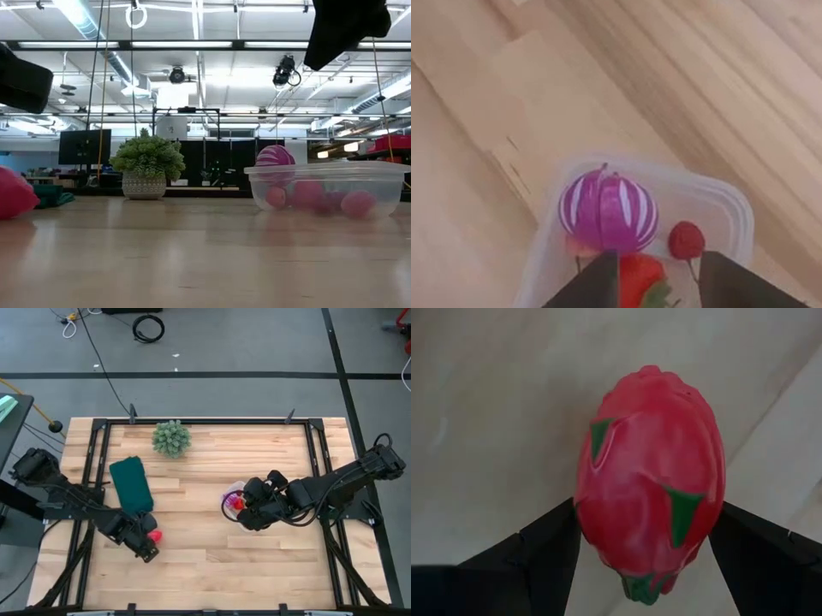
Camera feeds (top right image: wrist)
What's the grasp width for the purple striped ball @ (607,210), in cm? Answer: roughly 5.4 cm
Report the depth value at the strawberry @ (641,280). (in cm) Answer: roughly 25.8 cm
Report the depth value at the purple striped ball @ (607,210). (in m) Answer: roughly 0.224 m
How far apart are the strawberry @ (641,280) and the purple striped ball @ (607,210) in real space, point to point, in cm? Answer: roughly 5.8 cm
